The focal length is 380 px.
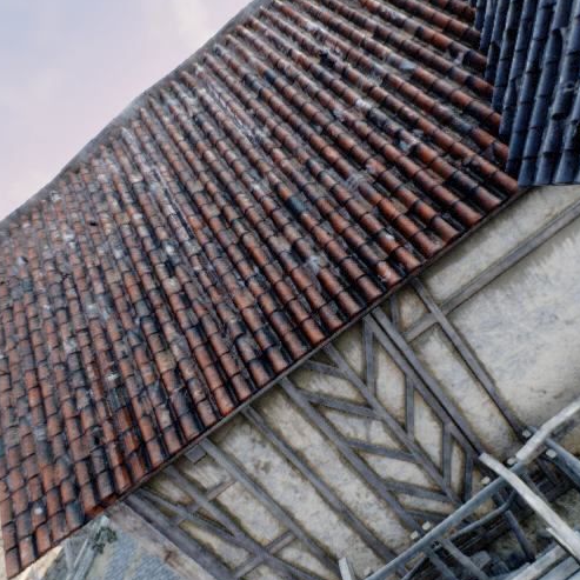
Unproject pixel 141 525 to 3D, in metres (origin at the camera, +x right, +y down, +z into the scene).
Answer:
(-1.36, 2.15, 3.42)

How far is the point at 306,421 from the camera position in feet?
10.9

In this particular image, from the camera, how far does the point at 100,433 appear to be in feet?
11.4

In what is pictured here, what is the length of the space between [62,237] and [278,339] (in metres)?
3.49

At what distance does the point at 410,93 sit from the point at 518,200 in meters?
1.41

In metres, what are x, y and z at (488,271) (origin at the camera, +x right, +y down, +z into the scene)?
(1.64, -0.15, 3.10)

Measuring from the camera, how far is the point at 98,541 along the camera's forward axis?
369 inches

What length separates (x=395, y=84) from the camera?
3.61 meters

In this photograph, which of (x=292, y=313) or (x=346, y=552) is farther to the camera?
(x=346, y=552)

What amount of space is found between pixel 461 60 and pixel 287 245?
7.60 feet

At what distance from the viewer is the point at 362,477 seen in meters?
3.53

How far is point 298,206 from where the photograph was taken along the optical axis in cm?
349

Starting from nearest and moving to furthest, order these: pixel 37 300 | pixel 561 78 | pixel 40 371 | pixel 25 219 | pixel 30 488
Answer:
pixel 561 78
pixel 30 488
pixel 40 371
pixel 37 300
pixel 25 219

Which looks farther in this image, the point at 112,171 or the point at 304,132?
the point at 112,171

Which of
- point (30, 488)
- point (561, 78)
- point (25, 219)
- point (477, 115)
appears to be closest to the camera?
point (561, 78)

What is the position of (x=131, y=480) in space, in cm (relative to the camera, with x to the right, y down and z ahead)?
(-135, 161, 318)

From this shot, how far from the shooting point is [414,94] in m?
3.47

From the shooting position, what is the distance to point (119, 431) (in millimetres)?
3409

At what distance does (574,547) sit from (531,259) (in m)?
2.08

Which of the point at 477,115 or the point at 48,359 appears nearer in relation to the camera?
the point at 477,115

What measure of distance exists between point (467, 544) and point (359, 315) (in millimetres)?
2790

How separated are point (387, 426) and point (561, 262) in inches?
80.6

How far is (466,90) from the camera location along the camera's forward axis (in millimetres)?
3331
